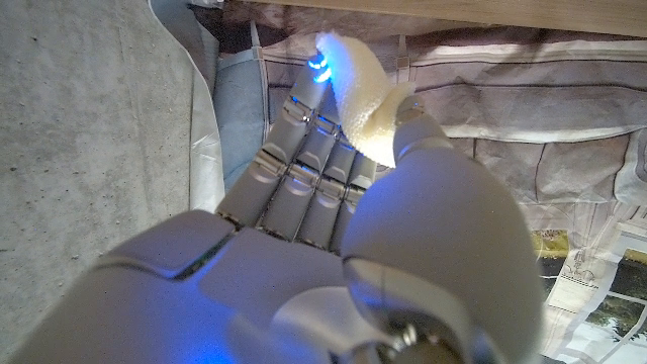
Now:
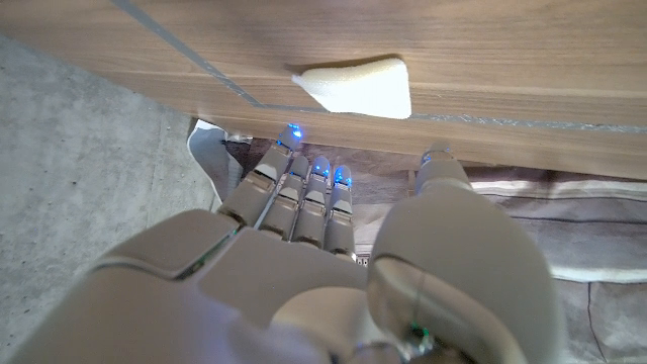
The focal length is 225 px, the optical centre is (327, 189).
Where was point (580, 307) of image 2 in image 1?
[531, 165]
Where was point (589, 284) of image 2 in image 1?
[545, 145]
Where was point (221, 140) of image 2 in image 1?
[187, 3]
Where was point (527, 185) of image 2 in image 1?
[516, 49]
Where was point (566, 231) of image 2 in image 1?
[540, 96]
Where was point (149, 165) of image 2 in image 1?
[111, 27]
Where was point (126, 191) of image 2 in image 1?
[97, 57]
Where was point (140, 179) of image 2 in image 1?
[107, 44]
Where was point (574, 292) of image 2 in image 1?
[530, 152]
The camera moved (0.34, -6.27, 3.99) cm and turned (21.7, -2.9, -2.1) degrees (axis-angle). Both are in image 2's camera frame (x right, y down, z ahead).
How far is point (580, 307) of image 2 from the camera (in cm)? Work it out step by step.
Same point in image 1: (531, 165)
Lens distortion: small, but non-square pixels can throw off triangulation
Estimated depth: about 47.7 cm
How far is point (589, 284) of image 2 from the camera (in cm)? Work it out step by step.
Same point in image 1: (545, 145)
Lens distortion: small, but non-square pixels can throw off triangulation
Estimated depth: about 47.9 cm
